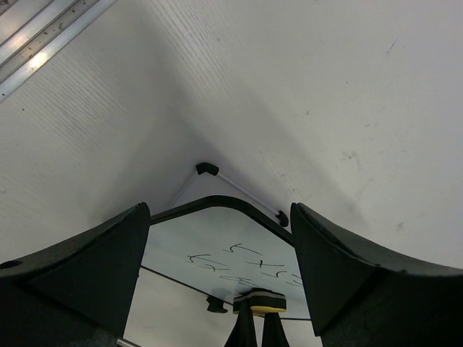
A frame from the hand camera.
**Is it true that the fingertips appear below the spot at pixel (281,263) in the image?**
no

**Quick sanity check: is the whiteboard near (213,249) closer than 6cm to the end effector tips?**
no

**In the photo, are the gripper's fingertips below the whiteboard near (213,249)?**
no

